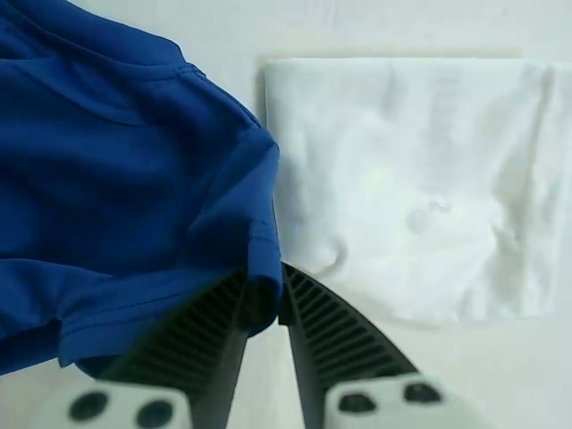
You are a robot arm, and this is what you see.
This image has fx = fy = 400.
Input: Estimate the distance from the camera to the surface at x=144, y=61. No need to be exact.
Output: 183 millimetres.
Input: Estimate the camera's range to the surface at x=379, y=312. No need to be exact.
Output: 219 millimetres.
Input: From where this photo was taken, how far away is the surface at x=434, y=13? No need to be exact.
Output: 226 millimetres.
